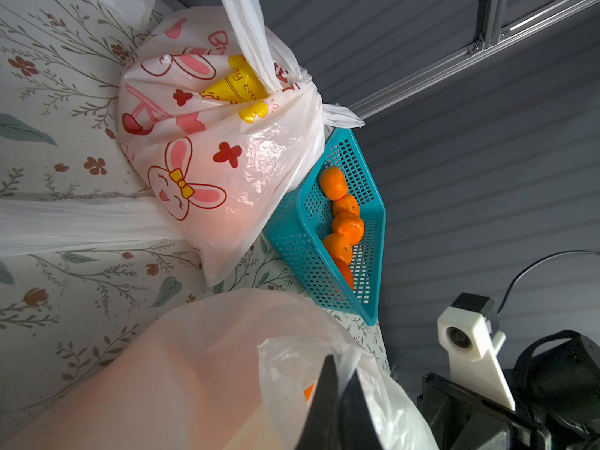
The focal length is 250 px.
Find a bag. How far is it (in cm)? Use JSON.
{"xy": [221, 113], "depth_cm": 23.7}
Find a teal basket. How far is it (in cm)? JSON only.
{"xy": [300, 221], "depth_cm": 31.8}
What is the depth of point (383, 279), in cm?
76.2
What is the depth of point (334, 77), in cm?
63.5
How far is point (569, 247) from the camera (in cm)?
57.1
